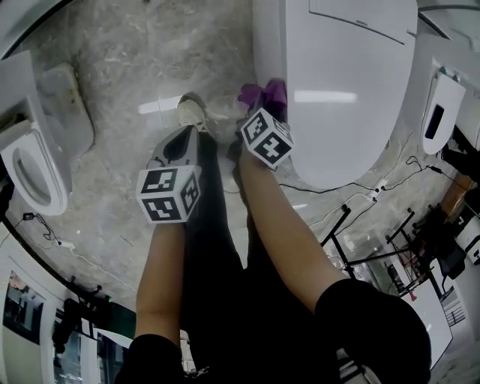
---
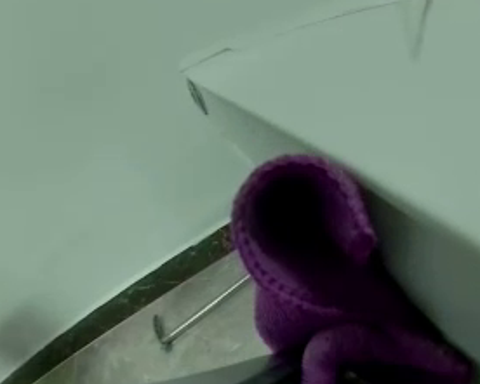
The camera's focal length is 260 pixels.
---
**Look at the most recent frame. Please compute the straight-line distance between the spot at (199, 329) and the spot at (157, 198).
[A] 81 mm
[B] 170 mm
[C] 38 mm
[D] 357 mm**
[D]

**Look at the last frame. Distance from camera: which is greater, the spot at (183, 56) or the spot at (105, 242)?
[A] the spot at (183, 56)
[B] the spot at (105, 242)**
[B]

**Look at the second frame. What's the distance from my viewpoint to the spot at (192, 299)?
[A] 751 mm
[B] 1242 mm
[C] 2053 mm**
[A]

